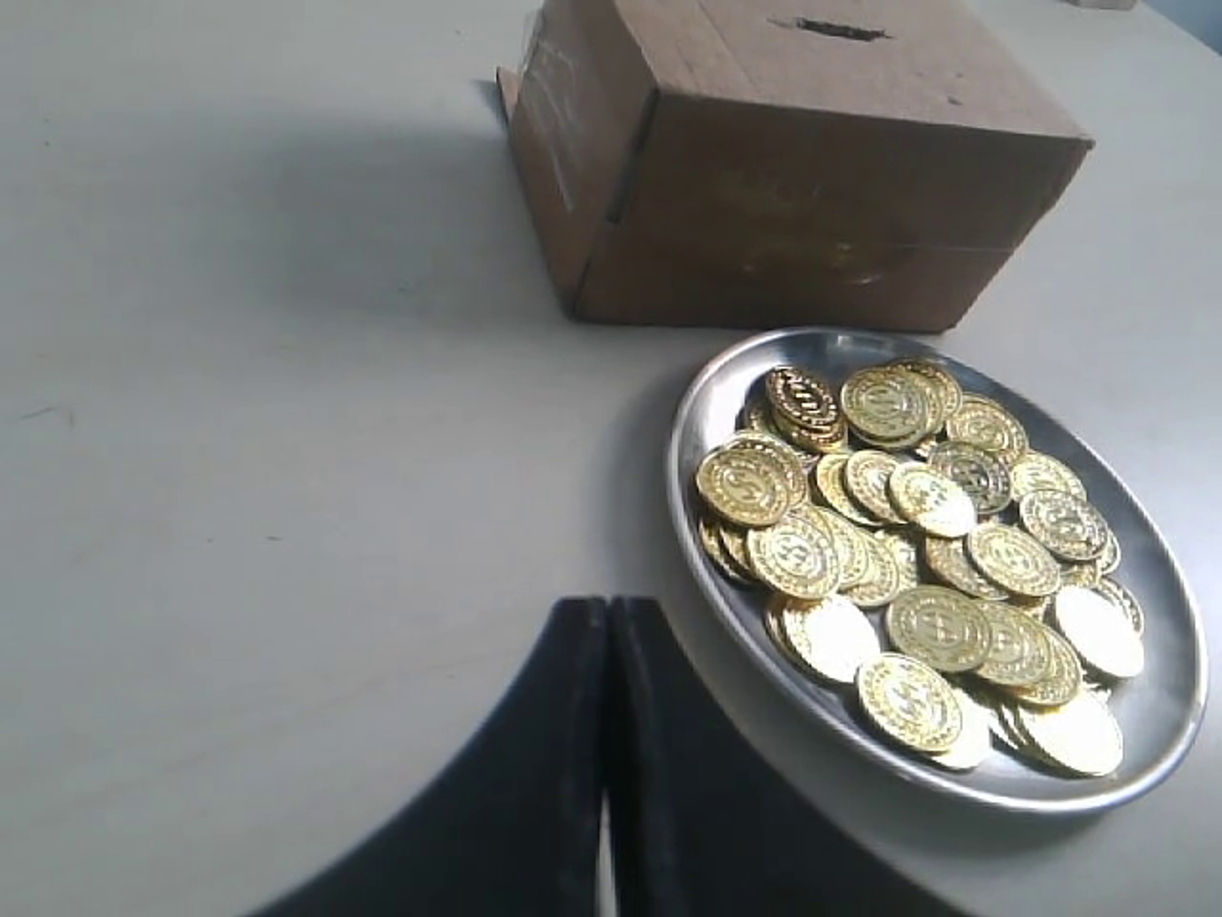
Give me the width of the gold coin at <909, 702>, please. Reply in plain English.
Close to 3.4 cm.
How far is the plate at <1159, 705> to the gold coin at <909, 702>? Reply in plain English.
Roughly 9.3 cm in a straight line.
